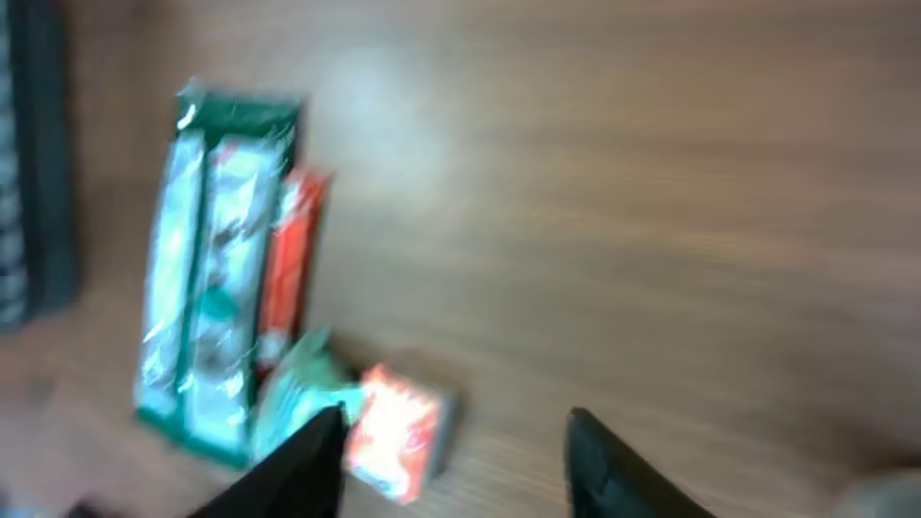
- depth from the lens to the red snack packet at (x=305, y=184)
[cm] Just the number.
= 33.2
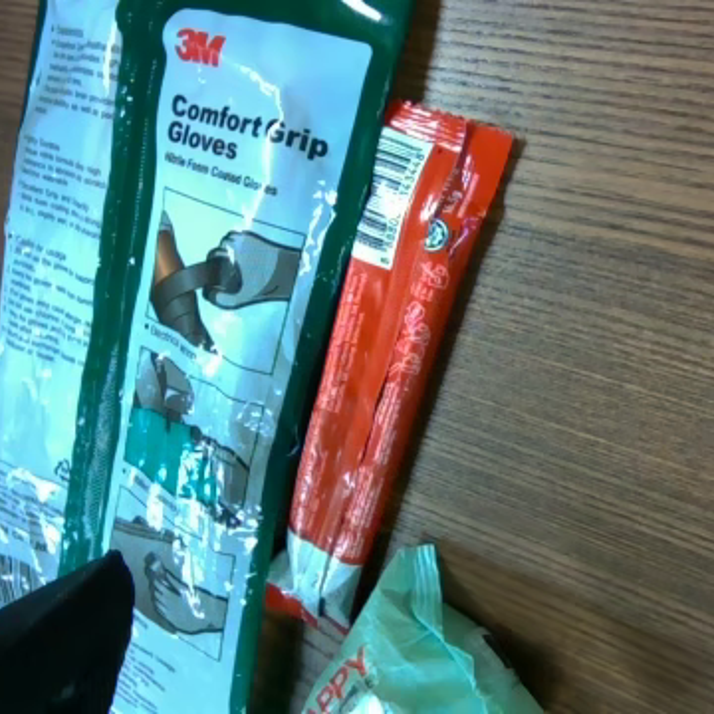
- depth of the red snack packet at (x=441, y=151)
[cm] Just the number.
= 15.3
